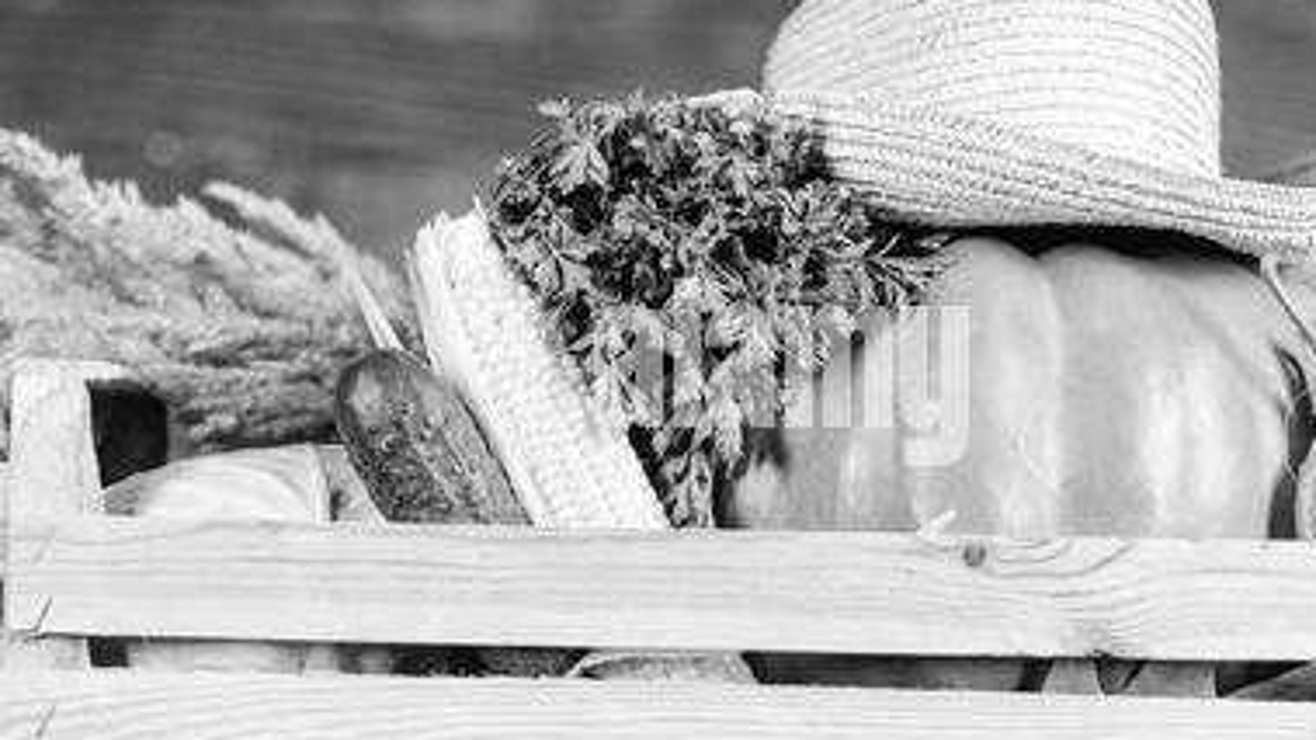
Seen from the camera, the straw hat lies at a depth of 1.5 metres.
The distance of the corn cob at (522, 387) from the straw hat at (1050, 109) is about 0.3 metres.
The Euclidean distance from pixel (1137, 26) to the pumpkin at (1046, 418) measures 0.2 metres.
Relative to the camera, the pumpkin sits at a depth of 1.4 metres.
